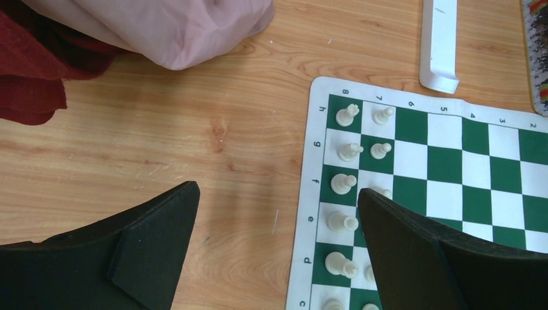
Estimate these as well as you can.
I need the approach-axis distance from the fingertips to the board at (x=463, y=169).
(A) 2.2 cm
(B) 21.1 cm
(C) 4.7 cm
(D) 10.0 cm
D
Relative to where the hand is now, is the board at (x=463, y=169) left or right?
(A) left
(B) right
B
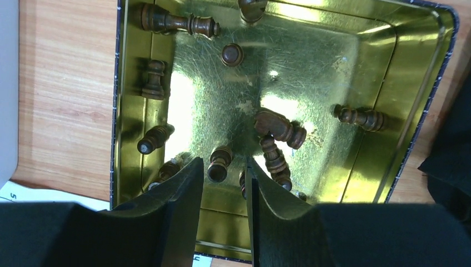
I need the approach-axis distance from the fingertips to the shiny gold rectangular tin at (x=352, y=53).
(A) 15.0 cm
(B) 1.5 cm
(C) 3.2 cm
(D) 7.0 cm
D
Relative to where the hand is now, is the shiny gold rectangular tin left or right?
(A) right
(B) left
A
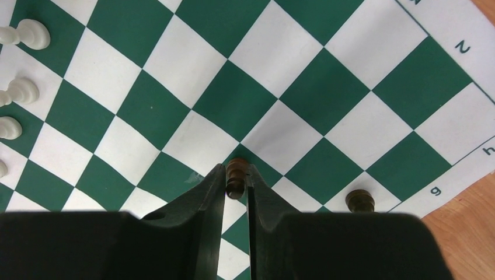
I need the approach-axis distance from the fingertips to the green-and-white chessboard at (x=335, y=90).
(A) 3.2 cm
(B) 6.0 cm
A
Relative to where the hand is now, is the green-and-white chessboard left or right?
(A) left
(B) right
B
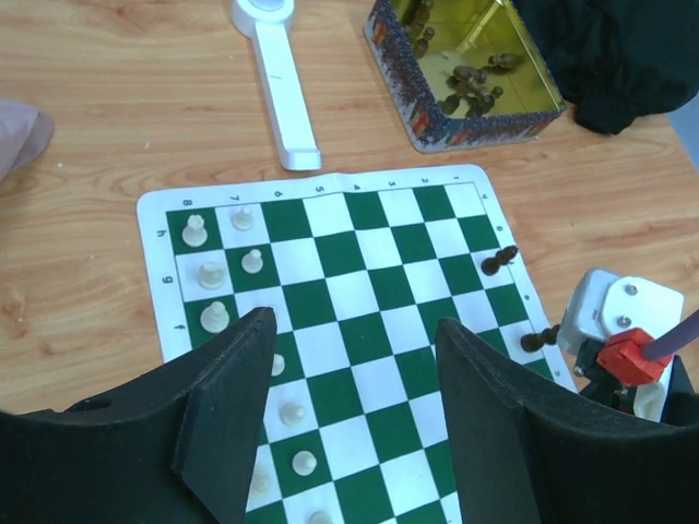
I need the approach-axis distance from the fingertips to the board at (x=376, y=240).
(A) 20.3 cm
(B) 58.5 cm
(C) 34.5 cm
A
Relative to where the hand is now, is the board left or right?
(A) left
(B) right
B
